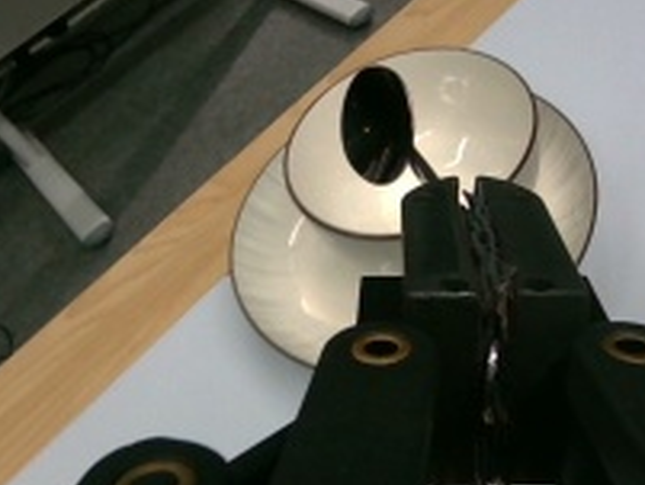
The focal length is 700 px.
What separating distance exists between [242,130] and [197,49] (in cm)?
37.9

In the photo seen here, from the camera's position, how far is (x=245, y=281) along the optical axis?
341mm

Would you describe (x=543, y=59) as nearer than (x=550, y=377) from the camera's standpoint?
No

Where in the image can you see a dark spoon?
(383, 130)

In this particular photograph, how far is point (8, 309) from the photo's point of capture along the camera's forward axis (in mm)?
1467

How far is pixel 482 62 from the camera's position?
1.032 ft

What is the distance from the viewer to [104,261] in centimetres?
144.4

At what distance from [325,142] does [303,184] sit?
1.26 inches

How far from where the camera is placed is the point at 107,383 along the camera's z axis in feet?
1.32

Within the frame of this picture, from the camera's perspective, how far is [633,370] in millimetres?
68

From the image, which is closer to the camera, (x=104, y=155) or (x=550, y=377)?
(x=550, y=377)

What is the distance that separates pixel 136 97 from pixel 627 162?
157.6 cm

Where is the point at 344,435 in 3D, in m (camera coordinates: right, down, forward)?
(0.002, 0.017, 0.063)

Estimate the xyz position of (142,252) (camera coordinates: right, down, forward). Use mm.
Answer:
(-113, 6, 459)

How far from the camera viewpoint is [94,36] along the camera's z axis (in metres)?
2.02

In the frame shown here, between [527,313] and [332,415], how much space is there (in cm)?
2.8

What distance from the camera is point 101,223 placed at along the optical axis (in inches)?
57.86

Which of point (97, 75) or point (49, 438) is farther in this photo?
point (97, 75)
